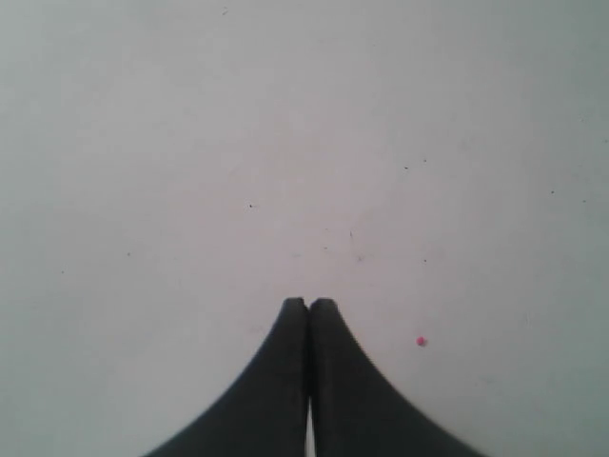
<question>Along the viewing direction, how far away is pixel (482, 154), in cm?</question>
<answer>31.4</answer>
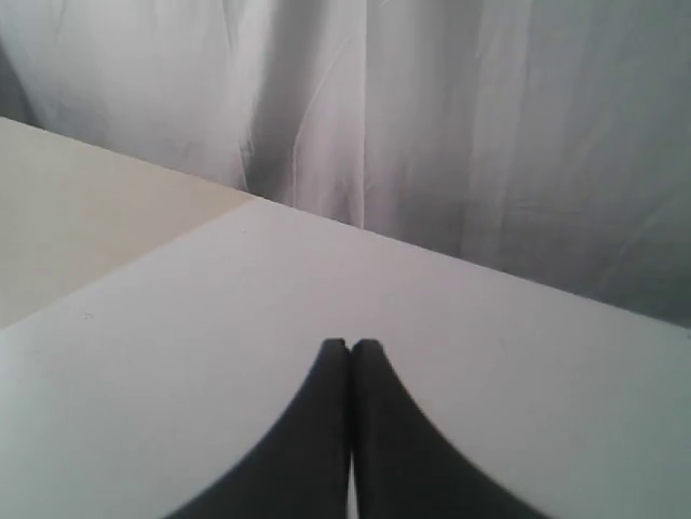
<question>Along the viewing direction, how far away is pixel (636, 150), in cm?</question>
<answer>67.0</answer>
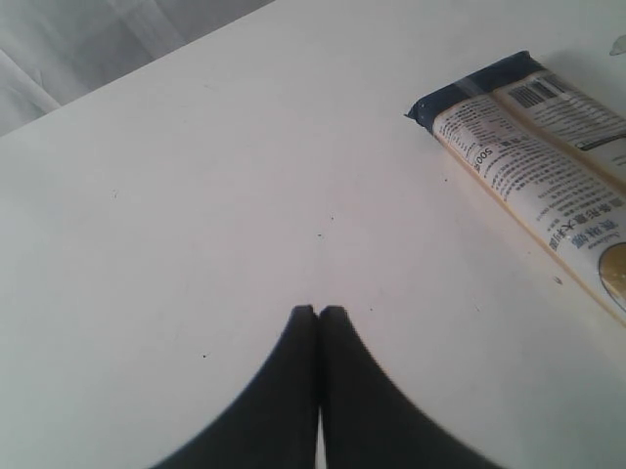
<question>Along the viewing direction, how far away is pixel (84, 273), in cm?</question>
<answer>41.6</answer>
